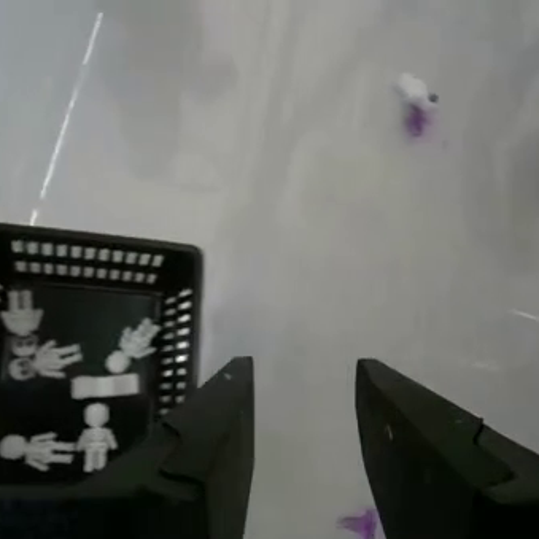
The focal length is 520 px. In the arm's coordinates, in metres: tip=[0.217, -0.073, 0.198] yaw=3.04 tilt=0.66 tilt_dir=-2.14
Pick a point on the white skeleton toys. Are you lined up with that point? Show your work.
White skeleton toys: pixel (96, 438)
Going straight down, the gripper lands at: (163, 400)
Offset right in the picture ~ -0.036 m
Offset up in the picture ~ -0.020 m
Picture right, in the arm's axes = (cos(yaw), sin(yaw)) = (cos(3.04), sin(3.04)) = (-0.995, 0.101)
Picture up, in the arm's axes = (-sin(yaw), cos(yaw)) = (-0.101, -0.995)
Move = offset right * picture right + offset up * picture up = -0.036 * (-0.995, 0.101) + (-0.020) * (-0.101, -0.995) = (0.038, 0.016) m
New position = tip + move = (0.217, -0.073) + (0.038, 0.016) = (0.255, -0.057) m
Distance to move = sqrt(0.038**2 + 0.016**2) = 0.041 m
Lined up (within 0.02 m)? 0.041 >= 0.02, so no
